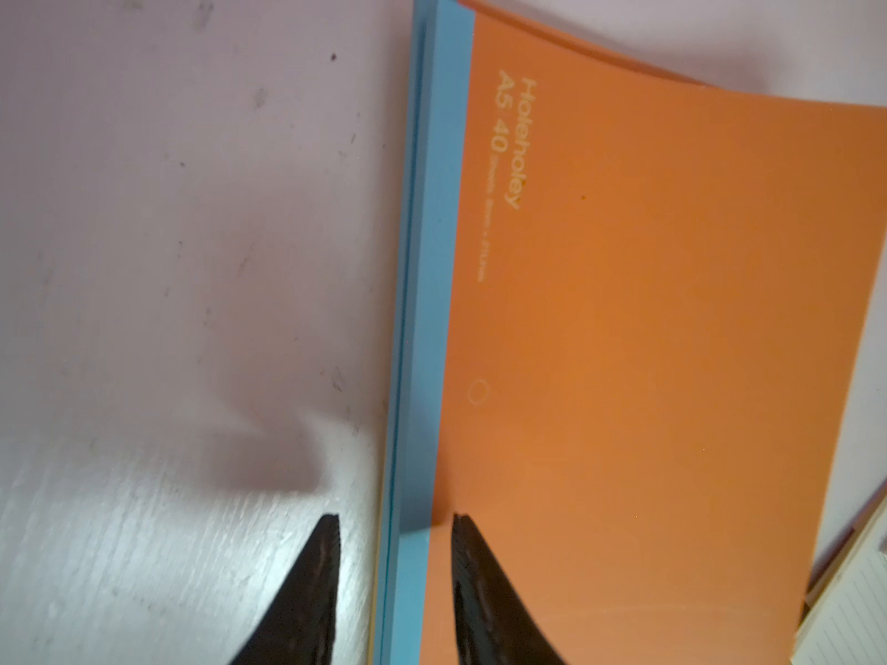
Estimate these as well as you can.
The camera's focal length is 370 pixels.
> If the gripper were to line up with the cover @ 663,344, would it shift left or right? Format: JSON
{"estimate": "right"}
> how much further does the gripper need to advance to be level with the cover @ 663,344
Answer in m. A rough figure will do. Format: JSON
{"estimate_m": 0.04}
